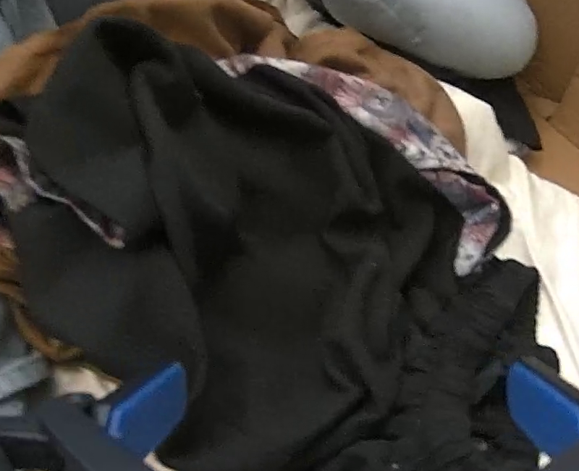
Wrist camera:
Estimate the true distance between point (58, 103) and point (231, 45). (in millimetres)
About 199 mm, straight-line.
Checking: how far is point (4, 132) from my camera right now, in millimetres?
That's 257 mm.
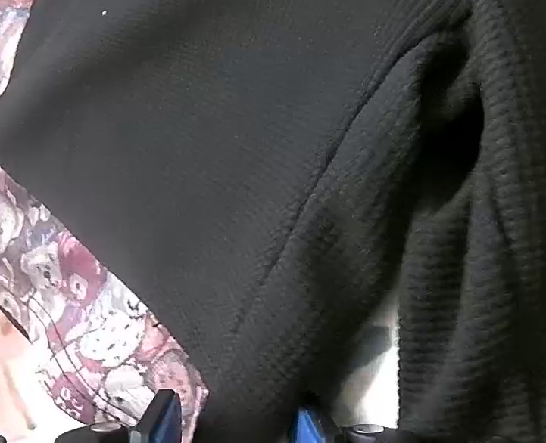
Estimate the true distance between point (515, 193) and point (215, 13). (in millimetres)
About 125 mm, straight-line.
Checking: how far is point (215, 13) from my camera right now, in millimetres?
That's 186 mm.
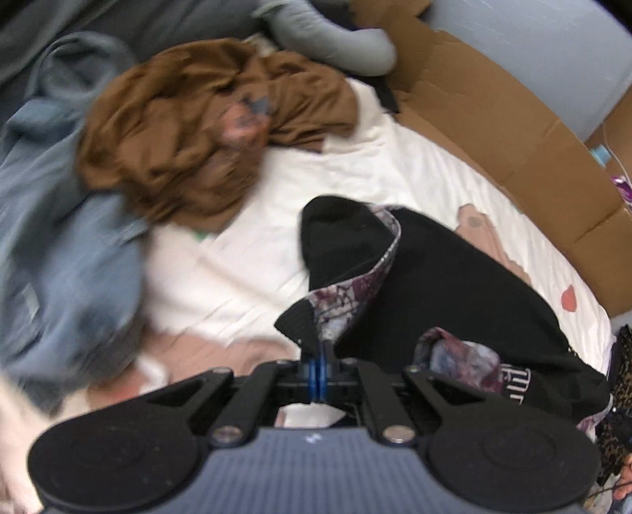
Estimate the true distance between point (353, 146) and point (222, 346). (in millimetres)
About 332 mm, straight-line.
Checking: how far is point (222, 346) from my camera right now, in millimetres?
That's 265 mm.
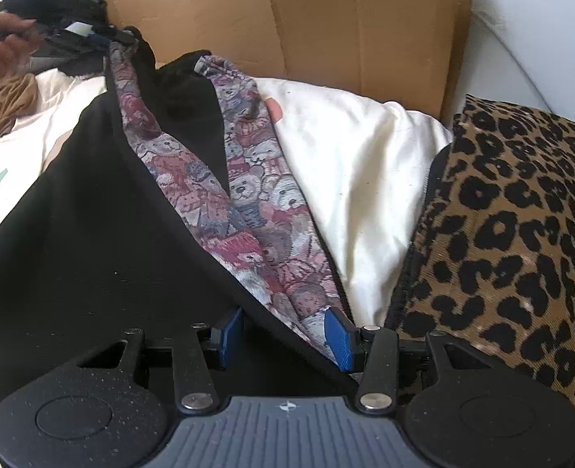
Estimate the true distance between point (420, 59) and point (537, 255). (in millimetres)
About 249 mm, straight-line.
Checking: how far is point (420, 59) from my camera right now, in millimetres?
That's 268 mm.
